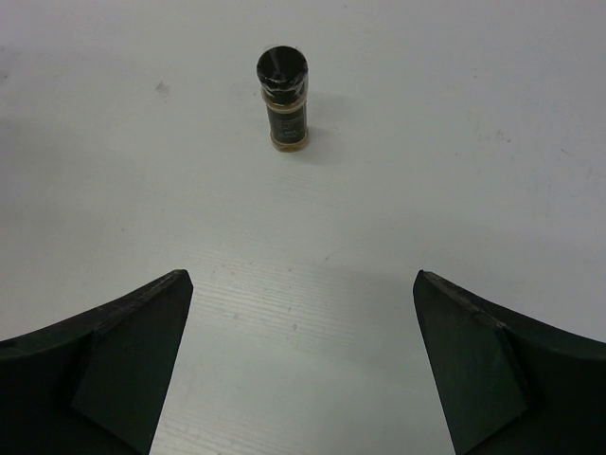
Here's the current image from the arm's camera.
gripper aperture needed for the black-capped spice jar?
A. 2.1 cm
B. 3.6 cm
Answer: B
